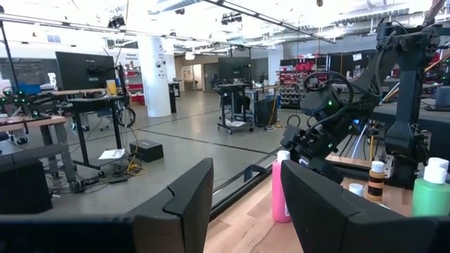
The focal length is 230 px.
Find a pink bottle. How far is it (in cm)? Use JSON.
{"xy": [280, 213], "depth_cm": 47.5}
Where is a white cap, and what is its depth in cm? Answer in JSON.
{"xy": [434, 175], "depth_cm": 38.2}
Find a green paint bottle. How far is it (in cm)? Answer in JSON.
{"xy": [432, 189], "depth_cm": 37.3}
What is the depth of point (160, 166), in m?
2.859
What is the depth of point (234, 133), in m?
3.757
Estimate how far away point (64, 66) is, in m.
2.423
